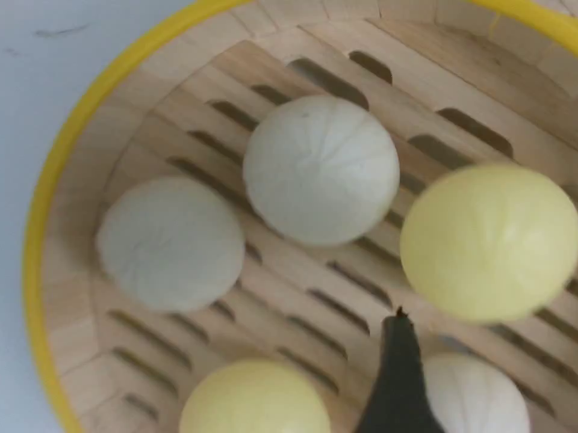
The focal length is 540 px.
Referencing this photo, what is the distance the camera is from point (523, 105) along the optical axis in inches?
7.16

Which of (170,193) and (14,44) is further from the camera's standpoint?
(14,44)

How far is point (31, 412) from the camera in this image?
28.0 cm

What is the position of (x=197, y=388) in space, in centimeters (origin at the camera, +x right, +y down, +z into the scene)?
(-3.4, 6.4, 20.4)

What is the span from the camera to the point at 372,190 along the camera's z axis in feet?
0.569

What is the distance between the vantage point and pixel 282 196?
0.175 metres

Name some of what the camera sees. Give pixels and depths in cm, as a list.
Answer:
- cream bun (474,394): 17.5 cm

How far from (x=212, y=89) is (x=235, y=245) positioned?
0.197 feet

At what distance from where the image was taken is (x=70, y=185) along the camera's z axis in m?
0.198

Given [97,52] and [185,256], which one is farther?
[97,52]

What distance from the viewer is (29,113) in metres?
0.262

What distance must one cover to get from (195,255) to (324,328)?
62mm

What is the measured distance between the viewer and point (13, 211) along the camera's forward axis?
0.270 m

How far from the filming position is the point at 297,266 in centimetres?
21.3

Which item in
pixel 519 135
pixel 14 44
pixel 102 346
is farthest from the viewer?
pixel 14 44

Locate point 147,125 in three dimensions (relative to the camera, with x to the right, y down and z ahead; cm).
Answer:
(-5.5, -3.5, 21.6)

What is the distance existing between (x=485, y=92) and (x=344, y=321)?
9.9 cm

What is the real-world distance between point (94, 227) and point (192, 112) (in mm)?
62
